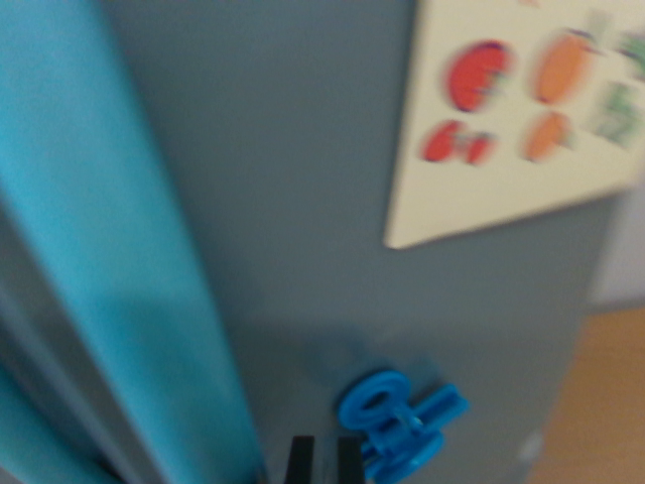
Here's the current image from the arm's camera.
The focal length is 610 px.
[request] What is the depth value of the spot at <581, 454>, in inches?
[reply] about 17.1 in
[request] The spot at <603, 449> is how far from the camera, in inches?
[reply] about 17.1 in
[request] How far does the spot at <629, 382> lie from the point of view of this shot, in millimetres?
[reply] about 466 mm
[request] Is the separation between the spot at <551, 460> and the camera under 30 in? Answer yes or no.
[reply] yes
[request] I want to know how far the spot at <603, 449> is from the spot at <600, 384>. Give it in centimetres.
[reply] about 5.2 cm
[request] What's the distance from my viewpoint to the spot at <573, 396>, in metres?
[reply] about 0.462 m
